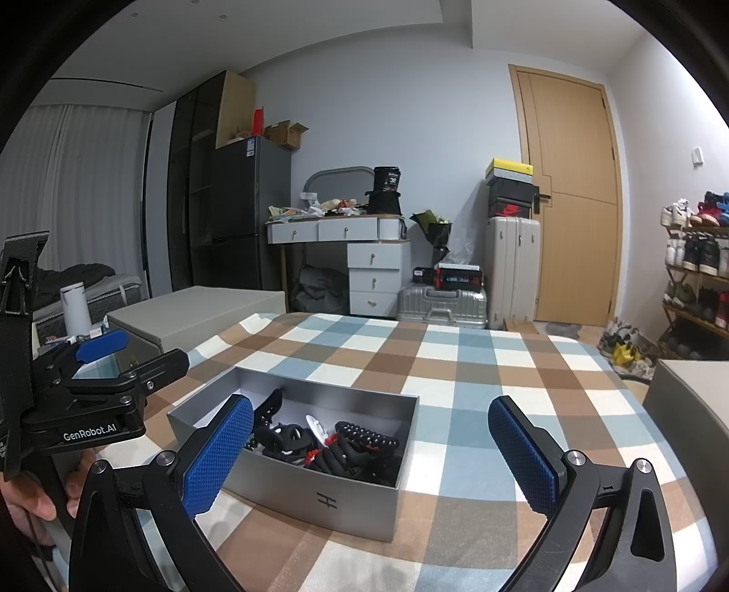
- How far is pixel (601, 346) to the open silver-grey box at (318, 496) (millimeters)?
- 1835 mm
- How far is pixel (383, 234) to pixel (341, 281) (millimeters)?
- 539 mm
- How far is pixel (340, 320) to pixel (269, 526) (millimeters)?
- 481 mm
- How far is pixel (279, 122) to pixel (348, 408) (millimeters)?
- 2695 mm
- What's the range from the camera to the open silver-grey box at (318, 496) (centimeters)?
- 13.8 cm
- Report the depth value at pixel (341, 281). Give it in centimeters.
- 202.3 cm
